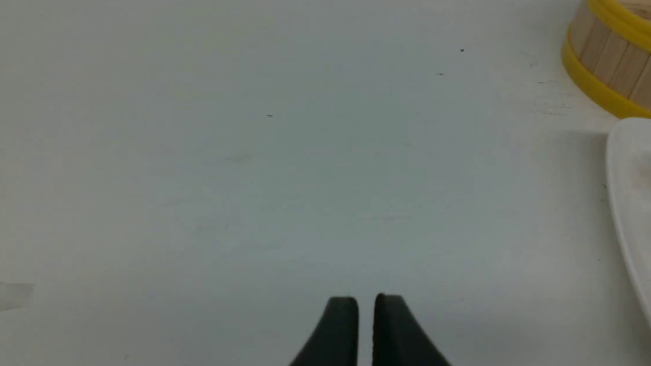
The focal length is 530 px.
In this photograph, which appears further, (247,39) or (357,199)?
(247,39)

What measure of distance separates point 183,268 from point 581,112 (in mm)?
294

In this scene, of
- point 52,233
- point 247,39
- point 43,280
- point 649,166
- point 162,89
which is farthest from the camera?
point 247,39

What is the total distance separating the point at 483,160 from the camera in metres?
0.329

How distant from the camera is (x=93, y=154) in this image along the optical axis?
315 millimetres

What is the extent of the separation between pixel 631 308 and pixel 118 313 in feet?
0.786

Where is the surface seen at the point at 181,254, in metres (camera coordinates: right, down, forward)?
(-0.071, 0.036, 0.263)

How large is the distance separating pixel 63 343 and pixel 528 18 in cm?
45.2

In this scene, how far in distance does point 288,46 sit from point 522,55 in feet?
0.629

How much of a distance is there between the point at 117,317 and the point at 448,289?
0.153m

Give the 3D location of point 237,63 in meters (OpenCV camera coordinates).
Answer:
(-0.065, -0.089, 0.400)

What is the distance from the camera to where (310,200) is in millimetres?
295

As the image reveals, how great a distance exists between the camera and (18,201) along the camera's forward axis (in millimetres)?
285

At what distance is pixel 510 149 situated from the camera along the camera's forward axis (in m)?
0.339

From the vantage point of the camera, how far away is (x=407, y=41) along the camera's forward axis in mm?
441

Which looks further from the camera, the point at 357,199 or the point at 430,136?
the point at 430,136

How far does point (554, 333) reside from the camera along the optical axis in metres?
0.238

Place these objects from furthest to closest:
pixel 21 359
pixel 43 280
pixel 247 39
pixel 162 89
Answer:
pixel 247 39 > pixel 162 89 > pixel 43 280 > pixel 21 359

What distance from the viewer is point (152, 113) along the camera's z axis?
349 mm

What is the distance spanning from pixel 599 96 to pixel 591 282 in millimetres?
184

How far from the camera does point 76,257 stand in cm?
25.9

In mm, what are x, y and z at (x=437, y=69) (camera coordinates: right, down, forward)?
(87, -88, 409)
